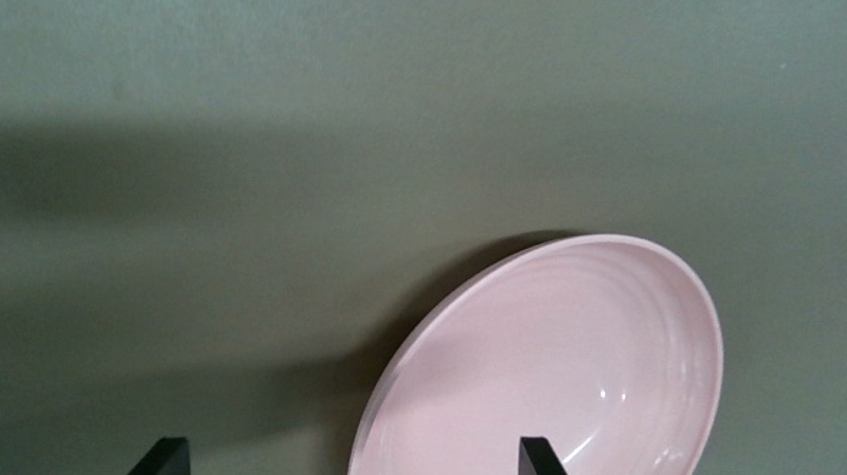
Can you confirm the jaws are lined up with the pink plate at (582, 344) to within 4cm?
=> No
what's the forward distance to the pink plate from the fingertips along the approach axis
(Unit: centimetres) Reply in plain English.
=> Projected onto the approach axis, the distance from the fingertips to the pink plate comes to 10.1cm.
